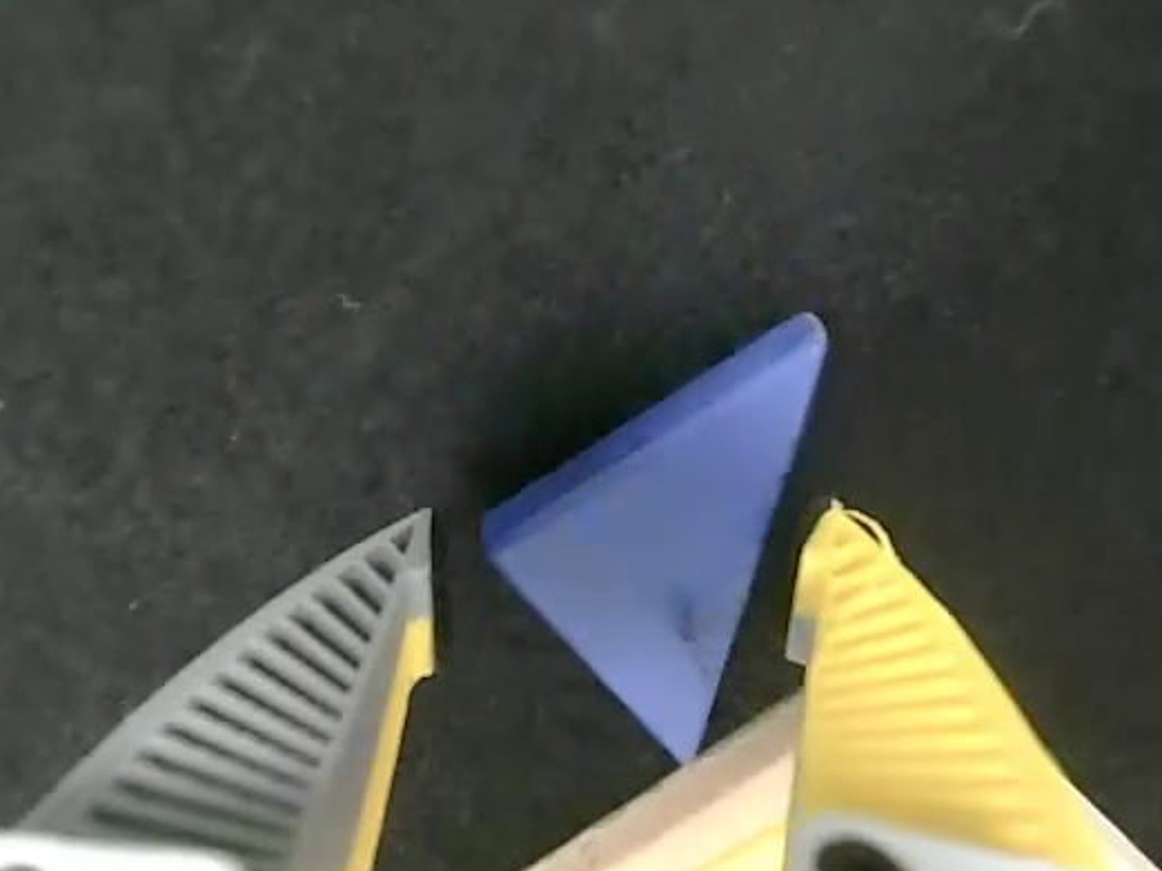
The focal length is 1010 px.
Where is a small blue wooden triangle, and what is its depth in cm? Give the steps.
Location: (666, 535)
Endpoints: (549, 474), (761, 543)
Size in pixels = √((761 - 549)² + (543 - 474)²) = 223 px
Real size ≈ 2.7 cm
Depth = focal length · real size / size in pixels = 1010 · 2.7 / 223 = 12.2 cm
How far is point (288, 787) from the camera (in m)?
0.084
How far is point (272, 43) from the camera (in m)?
0.099
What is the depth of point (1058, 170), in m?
0.104
